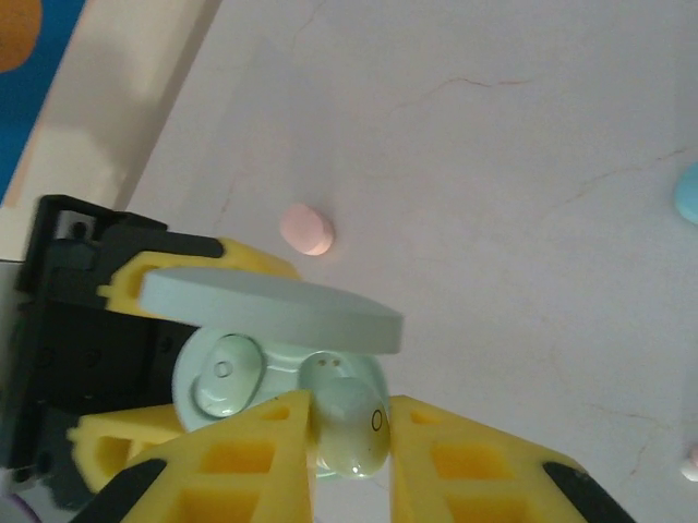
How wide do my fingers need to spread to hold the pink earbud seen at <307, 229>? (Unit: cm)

Approx. 5.8 centimeters

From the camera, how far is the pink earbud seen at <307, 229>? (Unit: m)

Approx. 0.415 meters

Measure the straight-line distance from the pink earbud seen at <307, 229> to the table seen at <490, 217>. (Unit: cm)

Approx. 16.9 centimeters

